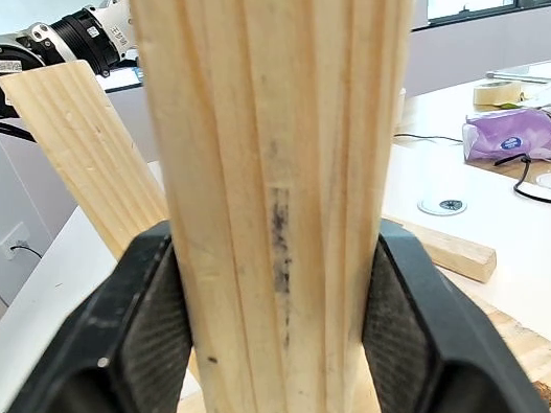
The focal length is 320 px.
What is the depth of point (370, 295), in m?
0.073
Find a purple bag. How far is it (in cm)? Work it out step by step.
Position in the image: (505, 133)
Edge pixels: (508, 110), (509, 156)
Span in pixels = sqrt((509 - 508)^2 + (156 - 110)^2) = 46 px
Real span ≈ 8.0 cm
Depth = focal length * real span / span in pixels = 320 * 8.0 / 46 = 55.7 cm
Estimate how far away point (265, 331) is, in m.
0.072
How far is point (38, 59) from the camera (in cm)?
31.9
